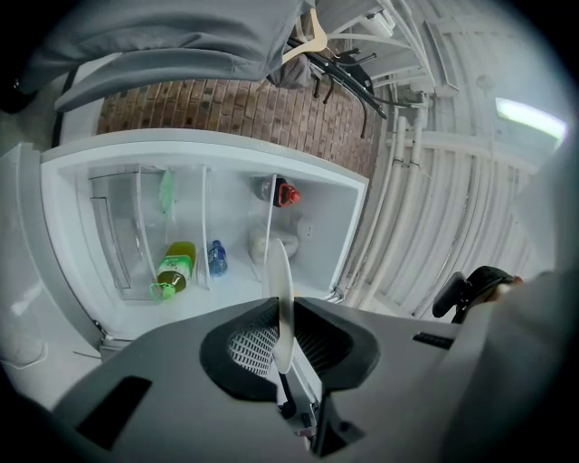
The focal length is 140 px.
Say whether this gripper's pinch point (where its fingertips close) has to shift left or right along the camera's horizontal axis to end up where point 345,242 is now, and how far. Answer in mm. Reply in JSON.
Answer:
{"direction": "right", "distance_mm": 192}

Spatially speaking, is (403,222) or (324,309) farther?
(403,222)

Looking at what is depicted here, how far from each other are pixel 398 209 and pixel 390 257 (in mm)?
510

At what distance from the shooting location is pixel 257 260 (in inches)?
24.02

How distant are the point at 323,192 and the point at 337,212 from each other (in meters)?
0.108

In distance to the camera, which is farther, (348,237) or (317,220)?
(317,220)

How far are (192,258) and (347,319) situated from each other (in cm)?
58.2

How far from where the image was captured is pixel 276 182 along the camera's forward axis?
431 millimetres

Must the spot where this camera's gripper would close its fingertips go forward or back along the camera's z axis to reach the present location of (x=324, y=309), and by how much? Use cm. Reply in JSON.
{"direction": "back", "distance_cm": 2.7}

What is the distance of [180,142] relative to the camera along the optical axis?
15.3cm

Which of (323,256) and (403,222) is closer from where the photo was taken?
(323,256)

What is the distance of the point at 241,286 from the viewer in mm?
486

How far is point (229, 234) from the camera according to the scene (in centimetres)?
66.6

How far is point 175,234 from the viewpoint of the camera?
0.519 meters

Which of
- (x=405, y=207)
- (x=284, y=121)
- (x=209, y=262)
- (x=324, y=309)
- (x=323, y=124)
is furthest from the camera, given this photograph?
(x=405, y=207)

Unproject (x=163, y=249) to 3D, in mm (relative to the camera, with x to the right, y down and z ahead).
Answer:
(-513, 81, 445)

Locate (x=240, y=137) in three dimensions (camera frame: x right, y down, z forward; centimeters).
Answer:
(-7.9, -15.3, 19.5)

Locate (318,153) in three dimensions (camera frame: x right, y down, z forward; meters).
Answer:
(0.234, -0.568, 0.917)

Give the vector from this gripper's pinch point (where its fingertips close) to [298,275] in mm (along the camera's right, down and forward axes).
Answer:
(41, 158, 498)

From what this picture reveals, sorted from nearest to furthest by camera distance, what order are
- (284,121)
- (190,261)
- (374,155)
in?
(190,261), (284,121), (374,155)

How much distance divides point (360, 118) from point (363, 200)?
1203 millimetres

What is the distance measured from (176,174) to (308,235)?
0.630m

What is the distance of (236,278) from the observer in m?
0.519

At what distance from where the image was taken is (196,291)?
0.410 metres

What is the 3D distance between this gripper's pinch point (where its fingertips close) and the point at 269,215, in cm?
35.2

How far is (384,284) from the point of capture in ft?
5.139

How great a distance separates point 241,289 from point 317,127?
1.105 metres
